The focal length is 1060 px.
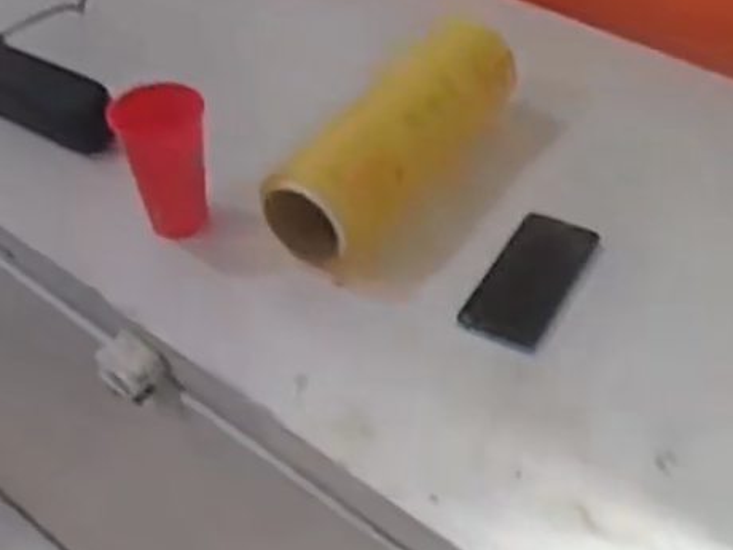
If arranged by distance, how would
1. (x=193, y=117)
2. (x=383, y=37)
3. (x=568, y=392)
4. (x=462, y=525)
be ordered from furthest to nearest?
1. (x=383, y=37)
2. (x=193, y=117)
3. (x=568, y=392)
4. (x=462, y=525)

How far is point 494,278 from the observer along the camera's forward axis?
941 mm

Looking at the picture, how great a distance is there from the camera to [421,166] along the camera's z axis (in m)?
0.950

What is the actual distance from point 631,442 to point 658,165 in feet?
0.911

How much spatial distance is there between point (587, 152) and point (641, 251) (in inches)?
4.33

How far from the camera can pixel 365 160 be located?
3.074 ft

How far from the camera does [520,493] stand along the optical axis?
0.804 metres

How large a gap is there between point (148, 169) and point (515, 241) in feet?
1.091

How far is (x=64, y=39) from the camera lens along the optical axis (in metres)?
1.175

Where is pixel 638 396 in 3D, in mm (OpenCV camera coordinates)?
(217, 97, 855)

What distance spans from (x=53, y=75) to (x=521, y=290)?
556 mm

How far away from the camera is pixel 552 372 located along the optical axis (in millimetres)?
876

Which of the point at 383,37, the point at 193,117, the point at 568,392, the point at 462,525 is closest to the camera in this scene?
the point at 462,525

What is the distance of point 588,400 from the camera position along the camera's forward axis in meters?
0.857

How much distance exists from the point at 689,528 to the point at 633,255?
0.857ft

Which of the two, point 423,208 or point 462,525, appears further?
point 423,208

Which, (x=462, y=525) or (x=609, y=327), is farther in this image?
(x=609, y=327)

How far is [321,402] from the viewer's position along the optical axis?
856 millimetres

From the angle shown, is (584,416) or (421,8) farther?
(421,8)

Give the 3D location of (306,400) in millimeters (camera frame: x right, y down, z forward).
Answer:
(-48, 101, 857)

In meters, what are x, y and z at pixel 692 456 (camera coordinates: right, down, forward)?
(0.247, 0.137, 0.812)

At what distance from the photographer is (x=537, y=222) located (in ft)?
3.190

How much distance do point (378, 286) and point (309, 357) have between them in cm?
9.2
